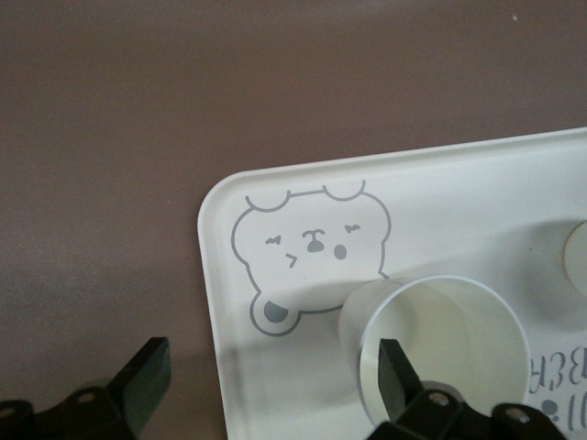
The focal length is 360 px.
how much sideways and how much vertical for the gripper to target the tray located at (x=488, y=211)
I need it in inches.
Shift it 5.5 inches to the right and 2.5 inches up.
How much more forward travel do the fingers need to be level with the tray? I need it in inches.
3.2 inches.
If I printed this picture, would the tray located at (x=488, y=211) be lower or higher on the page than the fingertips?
In the picture, the tray located at (x=488, y=211) appears higher than the fingertips.
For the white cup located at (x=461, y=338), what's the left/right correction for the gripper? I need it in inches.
Looks like 4.1 inches to the right.
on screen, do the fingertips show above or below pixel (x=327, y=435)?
The fingertips appear above pixel (x=327, y=435) in the picture.
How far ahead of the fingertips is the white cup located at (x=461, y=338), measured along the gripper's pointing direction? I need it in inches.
Around 1.4 inches forward.
